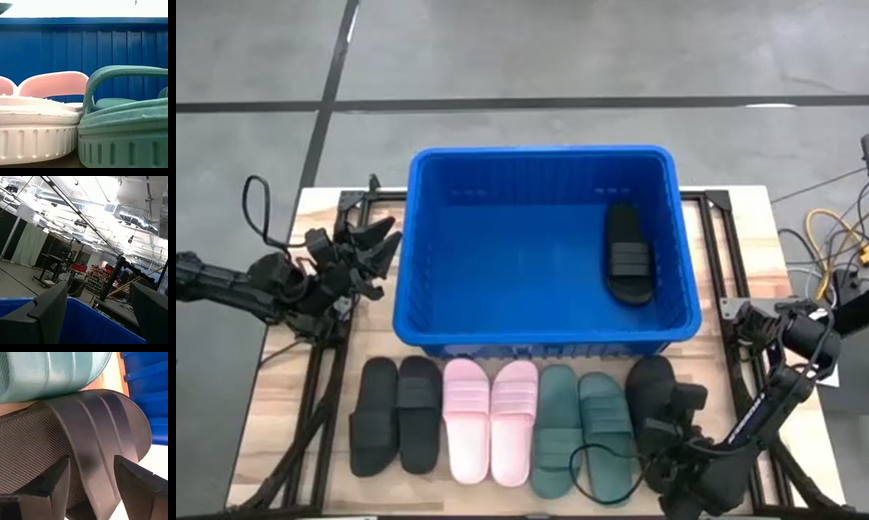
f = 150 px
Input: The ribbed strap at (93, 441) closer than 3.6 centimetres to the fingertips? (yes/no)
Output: yes
